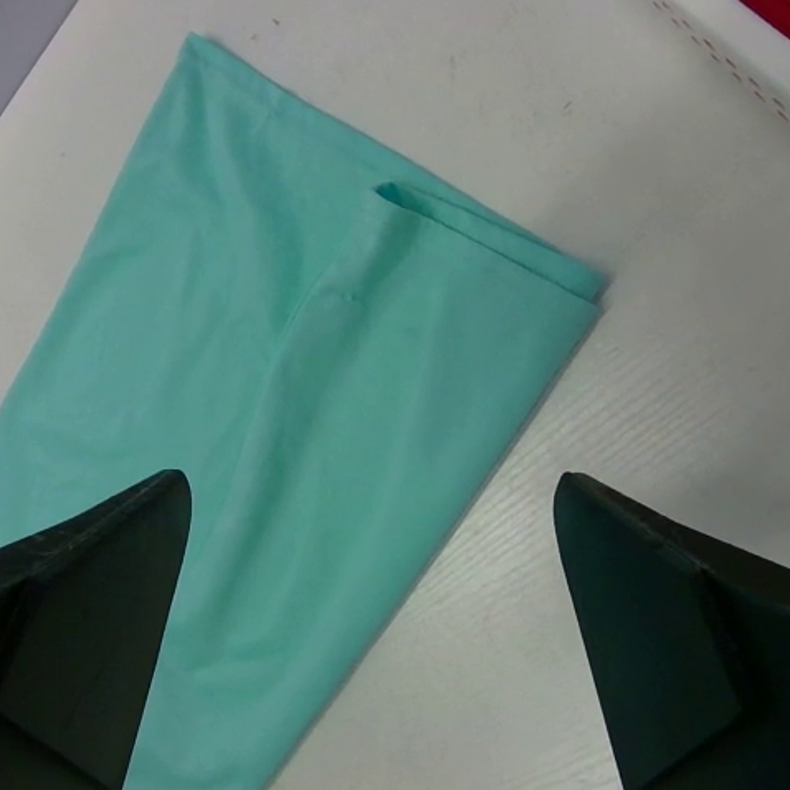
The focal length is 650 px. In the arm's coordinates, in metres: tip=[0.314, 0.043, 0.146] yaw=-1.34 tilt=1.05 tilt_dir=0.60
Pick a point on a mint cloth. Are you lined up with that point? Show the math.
Mint cloth: pixel (296, 323)
Where the gripper would land, going straight down: (549, 460)
Gap right in the image ~ -0.131 m
Gap up in the image ~ 0.070 m
Image right, in the arm's axes = (cos(yaw), sin(yaw)) = (cos(-1.34), sin(-1.34)) = (0.229, -0.973)
Image up, in the arm's axes = (-sin(yaw), cos(yaw)) = (0.973, 0.229)
Move = gap right * image right + gap up * image up = -0.131 * (0.229, -0.973) + 0.070 * (0.973, 0.229) = (0.038, 0.143) m
New position = tip + move = (0.314, 0.043) + (0.038, 0.143) = (0.352, 0.186) m
Distance to move = sqrt(0.038**2 + 0.143**2) = 0.148 m
Lined up (within 0.02 m)? 0.148 >= 0.02, so no
